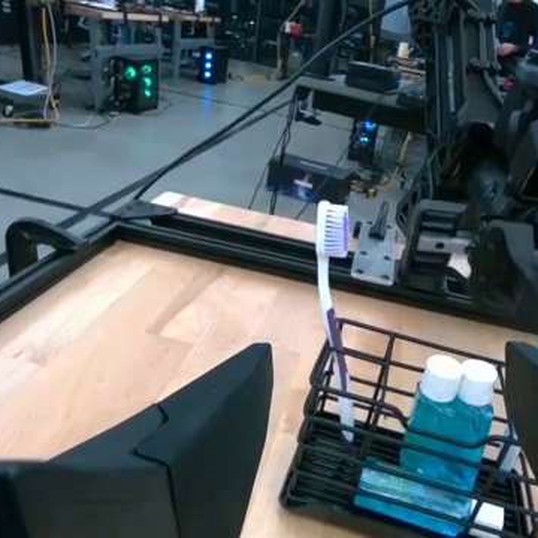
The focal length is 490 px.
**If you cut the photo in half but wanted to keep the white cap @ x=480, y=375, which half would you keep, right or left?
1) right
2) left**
1) right

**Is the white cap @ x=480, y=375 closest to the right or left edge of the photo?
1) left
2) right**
2) right

